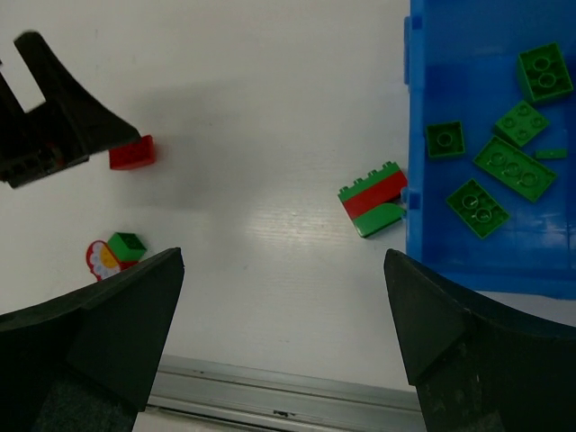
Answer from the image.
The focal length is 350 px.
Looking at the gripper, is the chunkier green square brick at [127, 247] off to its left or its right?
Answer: left
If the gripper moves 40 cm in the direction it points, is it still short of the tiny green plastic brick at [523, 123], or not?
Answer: no
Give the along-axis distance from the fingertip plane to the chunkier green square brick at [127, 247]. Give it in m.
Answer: about 0.154 m
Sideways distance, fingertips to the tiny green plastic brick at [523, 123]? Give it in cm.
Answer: 20.8 cm to the right
